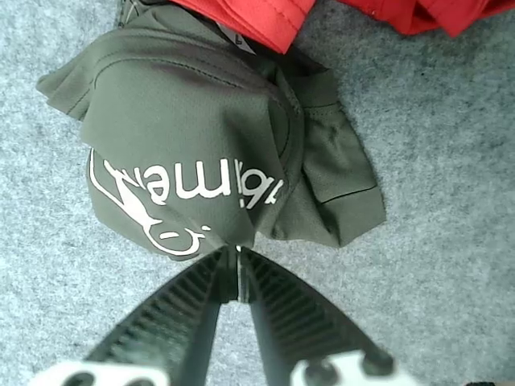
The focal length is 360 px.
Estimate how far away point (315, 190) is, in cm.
20.3
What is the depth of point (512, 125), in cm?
19.4
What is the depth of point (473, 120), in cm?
19.6
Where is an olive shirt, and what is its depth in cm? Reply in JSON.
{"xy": [192, 161], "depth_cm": 12.8}
